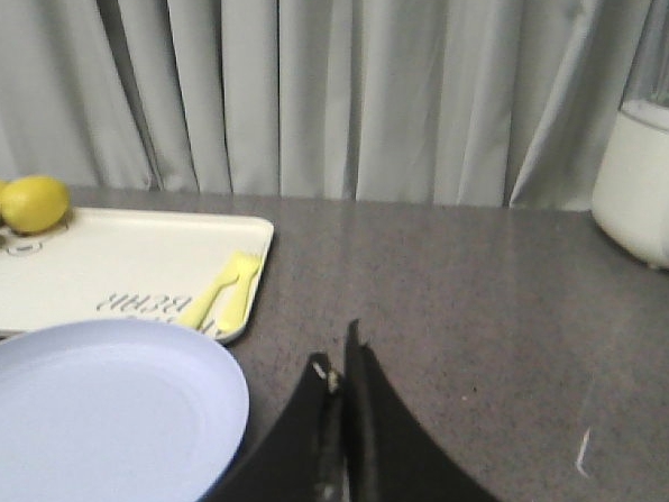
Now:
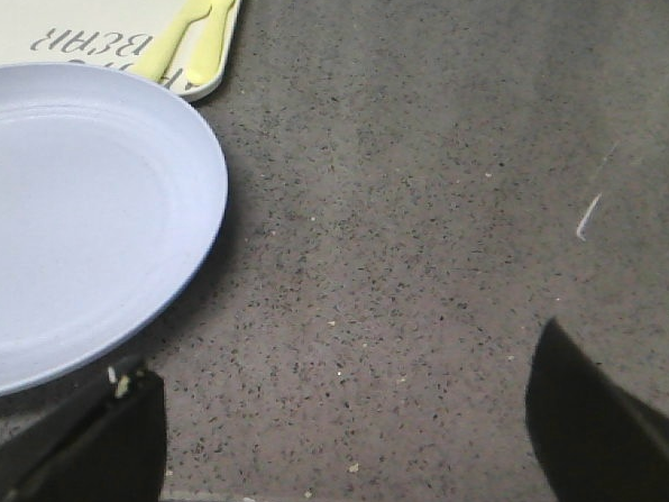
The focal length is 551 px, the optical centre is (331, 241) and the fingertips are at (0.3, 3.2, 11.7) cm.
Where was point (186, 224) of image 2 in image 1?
[212, 441]
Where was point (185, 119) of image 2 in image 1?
[216, 357]
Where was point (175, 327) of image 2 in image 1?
out of view
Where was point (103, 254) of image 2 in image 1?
[141, 468]
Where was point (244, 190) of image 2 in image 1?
[260, 413]
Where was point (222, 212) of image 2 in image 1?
[243, 430]
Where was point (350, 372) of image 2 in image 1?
out of view
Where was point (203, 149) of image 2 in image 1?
[230, 380]
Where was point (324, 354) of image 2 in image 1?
out of view
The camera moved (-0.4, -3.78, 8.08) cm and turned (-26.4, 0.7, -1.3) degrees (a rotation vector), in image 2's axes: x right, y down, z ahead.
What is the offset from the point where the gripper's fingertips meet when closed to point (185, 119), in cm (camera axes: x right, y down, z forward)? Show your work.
Match in image 1: (216, 357)
Lens distortion: small, but the point shifts too little to triangulate reliably
Estimated depth ≈ 33.5 cm
Right of the camera = (x − centre x) × depth ÷ focal length = (185 − 331) × 33.5 ÷ 551 = -8.9 cm
Down from the camera = (y − centre y) × depth ÷ focal length = (119 − 241) × 33.5 ÷ 551 = -7.4 cm
Offset = (right, down, depth) − fingertips = (-8.9, -7.4, 33.5) − (0.3, 3.2, 11.7) = (-9.2, -10.6, 21.8) cm
Between the fingers? no
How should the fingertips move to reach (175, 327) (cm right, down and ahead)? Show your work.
Match in image 1: out of view, so can't triangulate
Estimated depth ≈ 28.1 cm
Right of the camera = (x − centre x) × depth ÷ focal length = (175 − 331) × 28.1 ÷ 551 = -8.0 cm
Down from the camera = (y − centre y) × depth ÷ focal length = (327 − 241) × 28.1 ÷ 551 = 4.4 cm
Offset = (right, down, depth) − fingertips = (-8.0, 4.4, 28.1) − (0.3, 3.2, 11.7) = (-8.3, 1.2, 16.4) cm
Between the fingers? no
